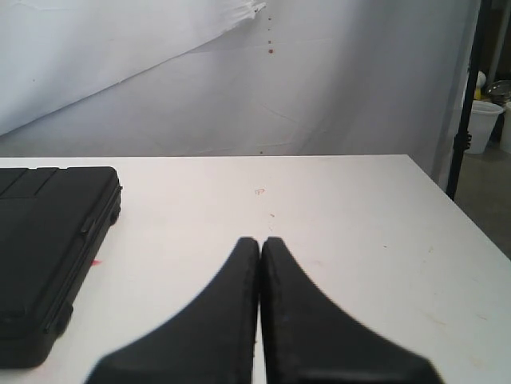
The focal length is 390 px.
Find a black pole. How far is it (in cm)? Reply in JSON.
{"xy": [461, 139], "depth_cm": 96.3}
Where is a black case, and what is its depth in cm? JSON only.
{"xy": [57, 212], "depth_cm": 42.6}
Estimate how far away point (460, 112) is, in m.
0.972
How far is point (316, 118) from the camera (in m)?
0.987
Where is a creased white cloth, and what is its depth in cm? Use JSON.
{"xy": [66, 50], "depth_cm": 86.4}
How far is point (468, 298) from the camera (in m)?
0.401
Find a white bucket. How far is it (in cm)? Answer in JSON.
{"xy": [485, 114], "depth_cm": 257.6}
